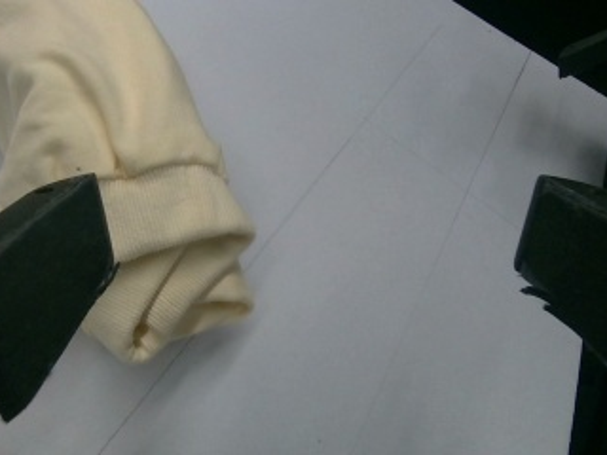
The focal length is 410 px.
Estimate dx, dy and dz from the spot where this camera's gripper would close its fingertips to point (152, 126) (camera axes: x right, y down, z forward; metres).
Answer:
(-0.055, -0.032, 0.038)

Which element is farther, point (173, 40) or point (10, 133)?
point (173, 40)

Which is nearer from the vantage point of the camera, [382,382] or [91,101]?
[91,101]

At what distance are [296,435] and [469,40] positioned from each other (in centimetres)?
39.8

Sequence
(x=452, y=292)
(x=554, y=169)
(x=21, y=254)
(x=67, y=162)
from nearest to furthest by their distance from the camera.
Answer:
1. (x=21, y=254)
2. (x=67, y=162)
3. (x=452, y=292)
4. (x=554, y=169)

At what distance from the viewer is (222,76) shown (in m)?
0.28

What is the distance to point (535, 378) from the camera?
248mm

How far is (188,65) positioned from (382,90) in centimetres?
15.2

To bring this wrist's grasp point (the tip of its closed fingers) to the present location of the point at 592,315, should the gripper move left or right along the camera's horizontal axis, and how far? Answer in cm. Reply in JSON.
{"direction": "right", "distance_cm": 4.9}

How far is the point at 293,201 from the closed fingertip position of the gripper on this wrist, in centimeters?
14.4

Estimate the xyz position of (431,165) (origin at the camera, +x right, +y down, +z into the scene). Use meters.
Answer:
(0.094, -0.046, 0.309)

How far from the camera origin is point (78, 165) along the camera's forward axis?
136mm

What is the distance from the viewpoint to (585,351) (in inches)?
10.64

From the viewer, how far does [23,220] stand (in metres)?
0.06

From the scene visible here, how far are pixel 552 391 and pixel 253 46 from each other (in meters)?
0.30

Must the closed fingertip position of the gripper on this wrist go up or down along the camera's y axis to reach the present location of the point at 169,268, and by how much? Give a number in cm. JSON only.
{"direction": "down", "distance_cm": 2.0}

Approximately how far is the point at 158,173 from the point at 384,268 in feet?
0.50

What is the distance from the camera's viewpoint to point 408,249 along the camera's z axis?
0.865ft

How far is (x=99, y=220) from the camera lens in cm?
7.8

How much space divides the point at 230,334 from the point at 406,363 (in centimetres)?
9.7

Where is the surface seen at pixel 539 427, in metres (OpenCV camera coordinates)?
(0.131, 0.111, 0.232)

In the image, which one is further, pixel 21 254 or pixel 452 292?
pixel 452 292

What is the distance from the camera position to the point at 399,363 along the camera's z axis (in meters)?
0.22

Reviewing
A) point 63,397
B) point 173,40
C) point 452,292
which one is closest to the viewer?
point 63,397

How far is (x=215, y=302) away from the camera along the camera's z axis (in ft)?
0.55

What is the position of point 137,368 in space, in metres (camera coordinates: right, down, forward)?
(-0.074, 0.063, 0.179)

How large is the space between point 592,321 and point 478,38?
42.7cm
